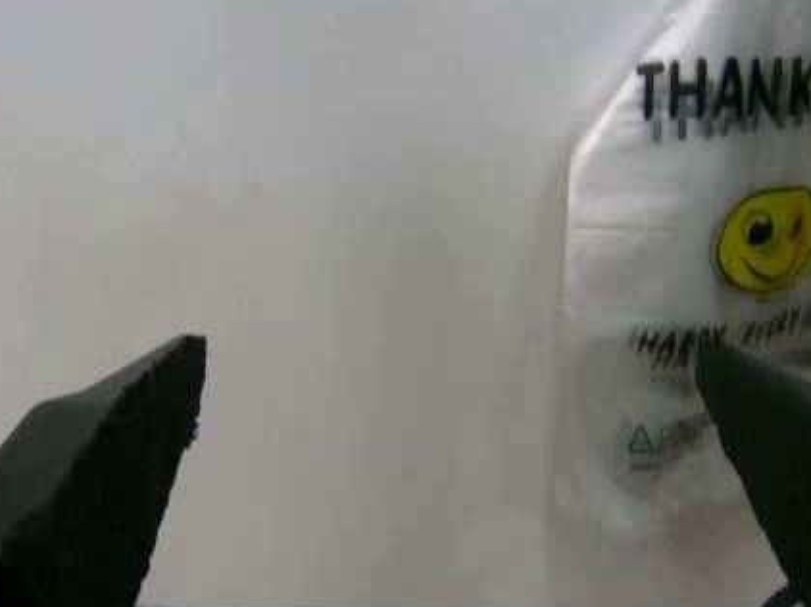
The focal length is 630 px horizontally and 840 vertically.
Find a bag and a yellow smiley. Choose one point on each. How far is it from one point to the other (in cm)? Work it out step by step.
Bag: at (779, 196), depth ≈ 44.5 cm
Yellow smiley: at (779, 235), depth ≈ 45.1 cm
Gap across the image ≈ 2.0 cm
Depth gap = 45.1 - 44.5 = 0.6 cm
Total distance = √(gap across the image² + depth gap²) = √(2.0² + 0.6²) = 2.1 cm
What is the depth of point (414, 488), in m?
0.569
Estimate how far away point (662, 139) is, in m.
0.436
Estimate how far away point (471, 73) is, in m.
0.466
